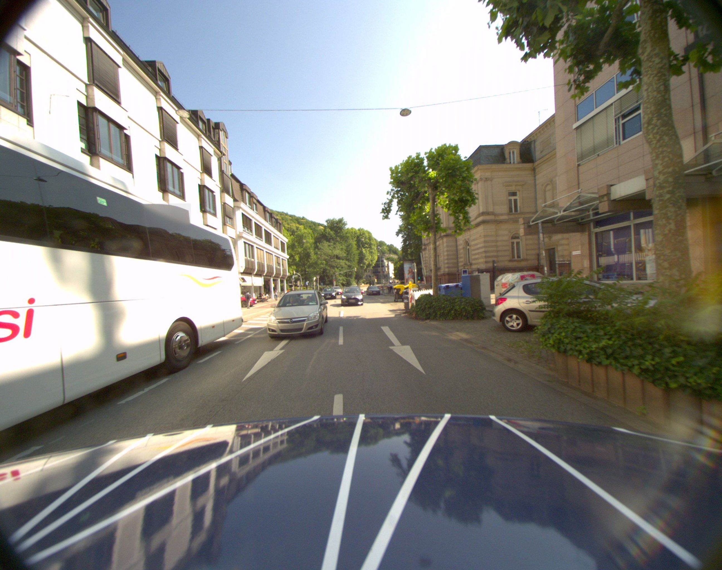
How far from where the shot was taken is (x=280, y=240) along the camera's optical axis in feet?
148

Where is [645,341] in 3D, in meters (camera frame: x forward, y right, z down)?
(2.62, 2.92, 0.55)

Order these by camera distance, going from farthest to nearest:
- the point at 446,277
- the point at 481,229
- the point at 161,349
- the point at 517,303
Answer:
the point at 446,277, the point at 481,229, the point at 517,303, the point at 161,349

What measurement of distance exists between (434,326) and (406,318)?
2.56 m

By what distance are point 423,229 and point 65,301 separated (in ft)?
36.7

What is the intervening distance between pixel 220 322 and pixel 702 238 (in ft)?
51.8

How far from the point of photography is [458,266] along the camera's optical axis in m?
30.4

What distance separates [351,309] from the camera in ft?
59.1

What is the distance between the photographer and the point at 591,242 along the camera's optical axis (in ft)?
41.4

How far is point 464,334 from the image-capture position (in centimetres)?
803

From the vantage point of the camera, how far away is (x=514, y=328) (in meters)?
7.02

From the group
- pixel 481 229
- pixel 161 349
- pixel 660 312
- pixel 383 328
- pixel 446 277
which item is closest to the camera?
pixel 660 312

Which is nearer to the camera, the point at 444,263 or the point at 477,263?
the point at 477,263

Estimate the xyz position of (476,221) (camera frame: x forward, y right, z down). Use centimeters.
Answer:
(2588, 1161, -671)

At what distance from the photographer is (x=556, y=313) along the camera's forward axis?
470cm

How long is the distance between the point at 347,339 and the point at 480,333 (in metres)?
4.11

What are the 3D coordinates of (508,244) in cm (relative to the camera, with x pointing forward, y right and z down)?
(2453, 1416, -420)

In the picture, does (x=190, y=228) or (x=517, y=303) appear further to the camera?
(x=517, y=303)

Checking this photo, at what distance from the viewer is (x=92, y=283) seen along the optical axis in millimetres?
3538

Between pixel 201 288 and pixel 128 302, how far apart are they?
7.07 ft

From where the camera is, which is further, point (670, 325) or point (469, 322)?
point (469, 322)

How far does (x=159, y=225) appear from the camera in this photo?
516cm

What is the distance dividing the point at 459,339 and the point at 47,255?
8.10 metres
